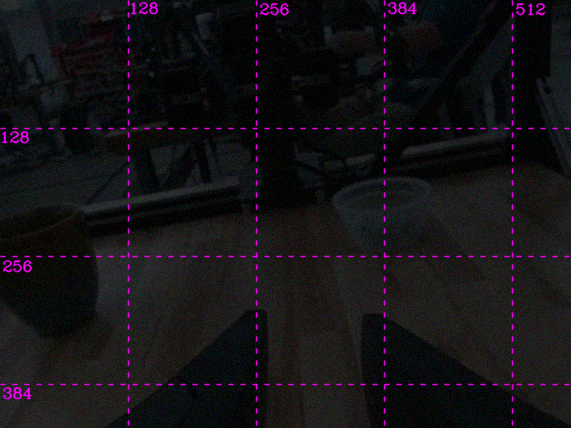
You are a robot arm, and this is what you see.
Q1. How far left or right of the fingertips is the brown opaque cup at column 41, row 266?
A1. Left 22.8 centimeters.

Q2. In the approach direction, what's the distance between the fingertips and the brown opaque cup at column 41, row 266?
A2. Approximately 35.2 centimeters.

